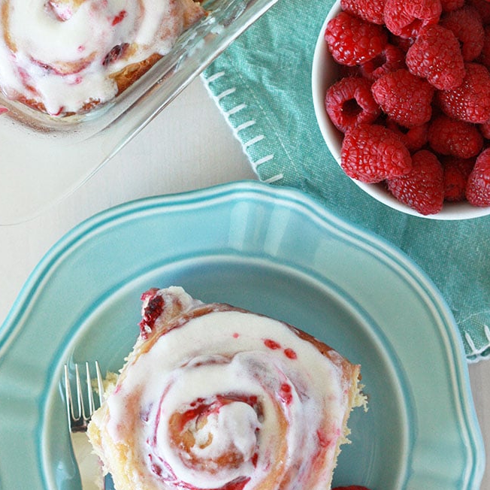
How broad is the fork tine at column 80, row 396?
To grasp the fork tine at column 80, row 396, the gripper must open about 0.1 inches.

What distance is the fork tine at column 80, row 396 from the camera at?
From the look of it, the fork tine at column 80, row 396 is 19.6 inches from the camera.

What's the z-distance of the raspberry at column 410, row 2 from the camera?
The raspberry at column 410, row 2 appears at a camera distance of 17.7 inches.

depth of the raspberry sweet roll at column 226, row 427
From where the picture was taken, the raspberry sweet roll at column 226, row 427 is about 17.4 inches away.

